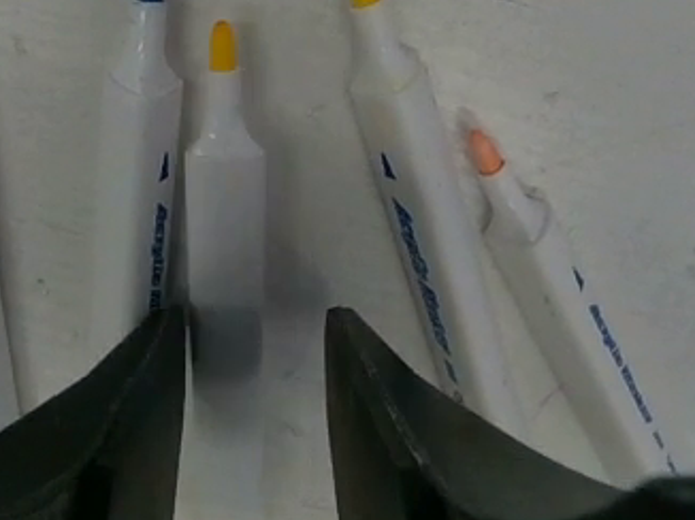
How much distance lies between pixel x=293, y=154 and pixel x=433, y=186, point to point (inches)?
1.0
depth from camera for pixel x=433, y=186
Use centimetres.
14.2
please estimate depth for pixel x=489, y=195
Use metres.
0.149
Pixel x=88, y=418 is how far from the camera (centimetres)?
9.1
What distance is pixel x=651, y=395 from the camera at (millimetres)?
182
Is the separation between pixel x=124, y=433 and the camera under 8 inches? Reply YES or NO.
YES
